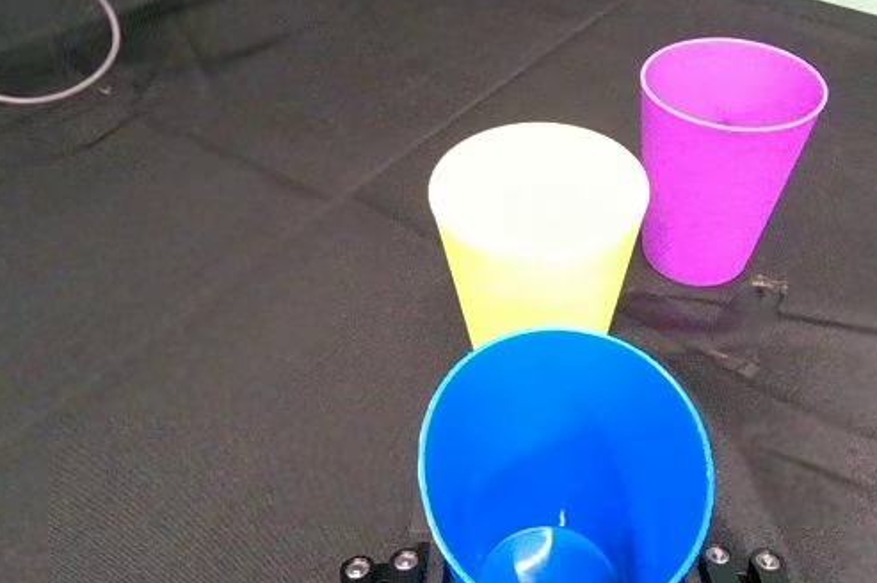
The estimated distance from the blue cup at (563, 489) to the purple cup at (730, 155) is 12.2 cm.
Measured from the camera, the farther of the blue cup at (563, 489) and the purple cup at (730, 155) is the purple cup.
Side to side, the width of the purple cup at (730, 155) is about 5.6 cm.
